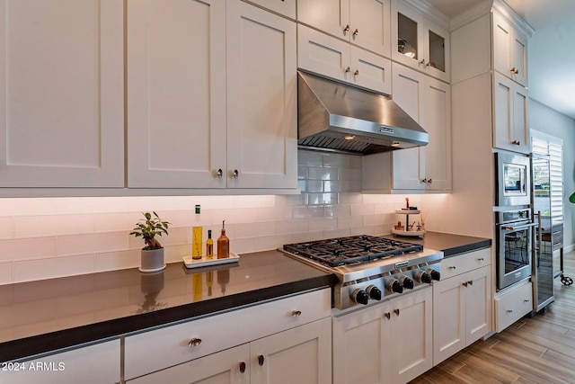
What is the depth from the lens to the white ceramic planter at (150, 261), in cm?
137.0
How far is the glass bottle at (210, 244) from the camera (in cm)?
155.8
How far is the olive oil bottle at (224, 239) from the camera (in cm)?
157.1
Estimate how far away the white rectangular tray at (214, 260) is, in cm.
149.9
